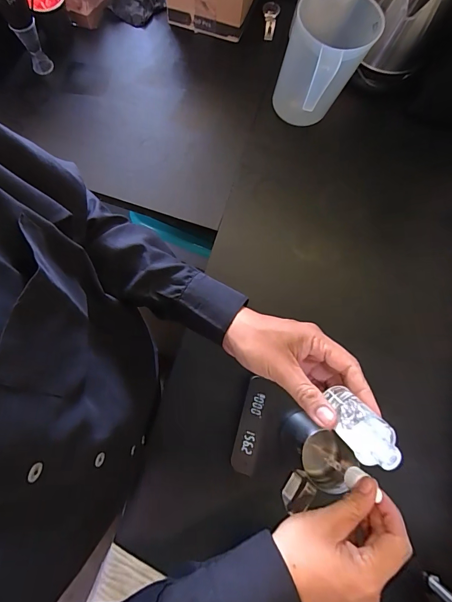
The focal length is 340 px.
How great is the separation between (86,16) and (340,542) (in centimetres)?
94.2

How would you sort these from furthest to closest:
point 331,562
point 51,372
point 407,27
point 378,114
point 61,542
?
point 378,114 → point 407,27 → point 331,562 → point 61,542 → point 51,372

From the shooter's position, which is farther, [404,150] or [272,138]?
[404,150]

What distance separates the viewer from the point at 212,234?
24.13 inches

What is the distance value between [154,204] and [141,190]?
0.038 meters

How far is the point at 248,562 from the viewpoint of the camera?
363 mm

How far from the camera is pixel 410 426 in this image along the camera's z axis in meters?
0.695

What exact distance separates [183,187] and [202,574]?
1.711 feet

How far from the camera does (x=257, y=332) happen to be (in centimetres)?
36.1

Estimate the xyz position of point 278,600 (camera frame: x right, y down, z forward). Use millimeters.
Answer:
(38, 241, 354)

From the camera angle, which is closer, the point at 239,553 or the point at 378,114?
the point at 239,553

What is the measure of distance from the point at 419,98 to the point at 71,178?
2.352 feet

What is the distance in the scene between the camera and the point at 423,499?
0.631 metres

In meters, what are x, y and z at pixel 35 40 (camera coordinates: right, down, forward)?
(-0.373, -0.511, 0.540)

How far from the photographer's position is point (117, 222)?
1.259ft

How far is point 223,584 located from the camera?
0.352 metres

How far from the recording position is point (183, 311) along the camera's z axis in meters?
0.383

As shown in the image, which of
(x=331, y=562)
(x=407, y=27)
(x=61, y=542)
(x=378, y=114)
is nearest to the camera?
(x=61, y=542)

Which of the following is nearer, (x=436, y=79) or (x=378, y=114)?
(x=436, y=79)

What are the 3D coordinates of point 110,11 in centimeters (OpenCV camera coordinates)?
(-26.0, -65.5, 62.8)

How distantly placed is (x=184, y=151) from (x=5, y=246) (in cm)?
49.1

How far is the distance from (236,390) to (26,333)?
37.7cm

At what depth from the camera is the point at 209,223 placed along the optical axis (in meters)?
0.609
